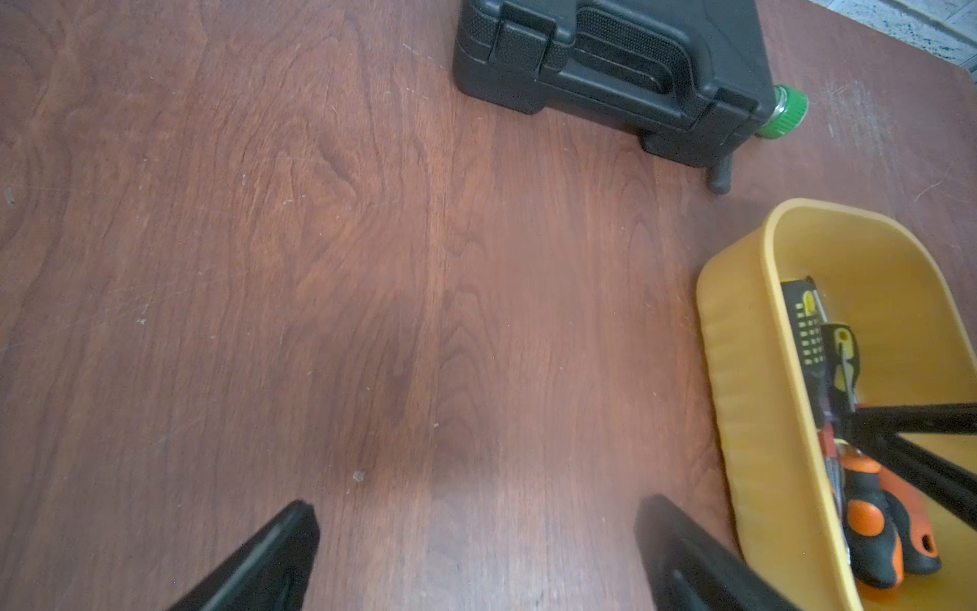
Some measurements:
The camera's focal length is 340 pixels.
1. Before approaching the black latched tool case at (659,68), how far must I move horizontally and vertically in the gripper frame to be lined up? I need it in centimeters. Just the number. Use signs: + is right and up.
(13.0, 12.4)
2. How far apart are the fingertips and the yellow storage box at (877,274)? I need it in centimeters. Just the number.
35.1
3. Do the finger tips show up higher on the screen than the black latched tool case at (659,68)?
no
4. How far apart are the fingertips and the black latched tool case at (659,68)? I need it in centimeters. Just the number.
29.5
